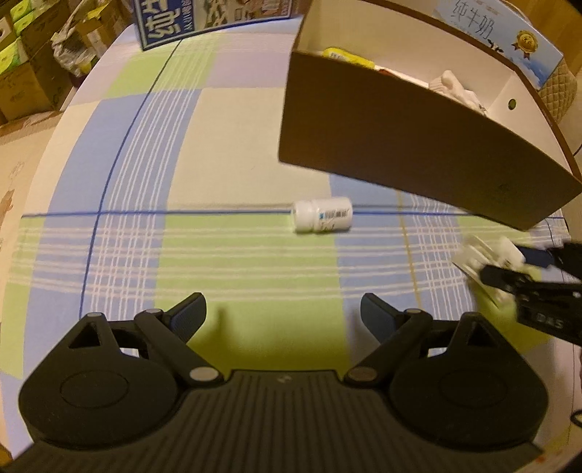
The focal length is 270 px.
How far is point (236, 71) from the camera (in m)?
0.310
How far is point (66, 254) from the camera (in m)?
0.192
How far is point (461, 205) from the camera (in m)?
0.250
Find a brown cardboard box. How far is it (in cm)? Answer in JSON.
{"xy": [94, 36], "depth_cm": 55.6}
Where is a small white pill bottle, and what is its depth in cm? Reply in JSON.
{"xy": [332, 214], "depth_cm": 21.3}
